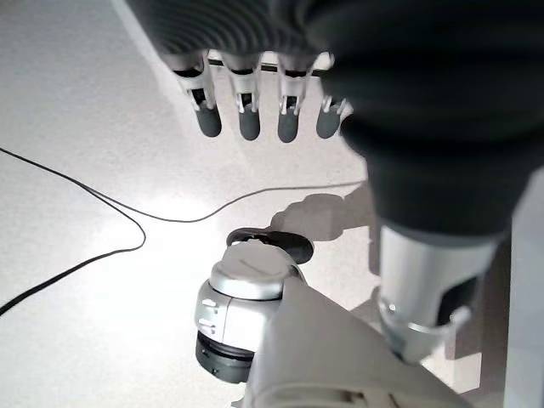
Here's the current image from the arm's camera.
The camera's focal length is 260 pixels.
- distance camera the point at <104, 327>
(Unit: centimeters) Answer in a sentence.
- The distance from the camera to the point at <104, 327> is 54.1 cm.
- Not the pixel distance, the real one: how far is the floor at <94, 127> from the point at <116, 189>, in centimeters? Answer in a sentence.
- The distance separating the floor at <94, 127> and the point at <116, 189> is roughly 13.9 cm.
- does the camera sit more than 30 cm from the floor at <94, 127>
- Yes
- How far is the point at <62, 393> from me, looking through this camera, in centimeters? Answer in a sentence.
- The point at <62, 393> has a depth from the camera of 53.1 cm.
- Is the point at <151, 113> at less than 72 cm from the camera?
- Yes
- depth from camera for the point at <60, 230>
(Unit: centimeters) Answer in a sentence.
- Looking through the camera, the point at <60, 230> is about 55.9 cm away.
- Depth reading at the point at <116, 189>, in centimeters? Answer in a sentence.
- The point at <116, 189> has a depth from the camera of 56.3 cm.
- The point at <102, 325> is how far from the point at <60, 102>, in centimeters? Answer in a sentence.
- Measured point to point, the point at <60, 102> and the point at <102, 325> are 47.9 cm apart.
